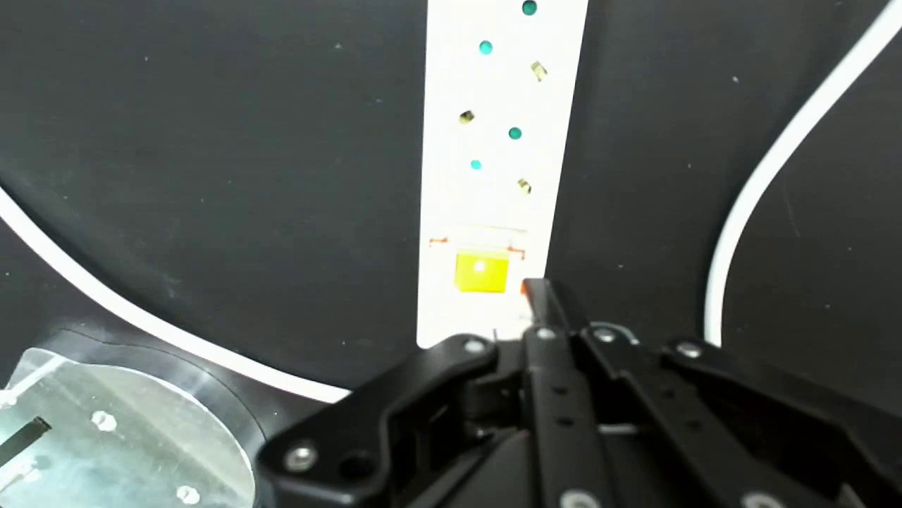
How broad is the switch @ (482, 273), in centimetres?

2.0 centimetres

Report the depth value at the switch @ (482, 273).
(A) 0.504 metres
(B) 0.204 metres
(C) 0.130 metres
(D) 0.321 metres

B

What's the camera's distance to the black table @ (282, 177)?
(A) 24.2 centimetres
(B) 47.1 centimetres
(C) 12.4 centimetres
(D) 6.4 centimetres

A

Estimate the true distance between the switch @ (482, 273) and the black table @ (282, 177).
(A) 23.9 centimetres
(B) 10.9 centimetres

B

